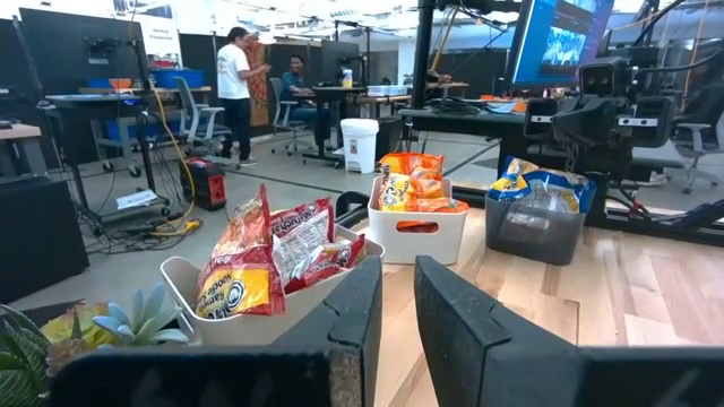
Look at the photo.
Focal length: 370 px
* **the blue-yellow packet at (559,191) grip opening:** 53 mm.
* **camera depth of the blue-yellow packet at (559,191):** 494 mm.
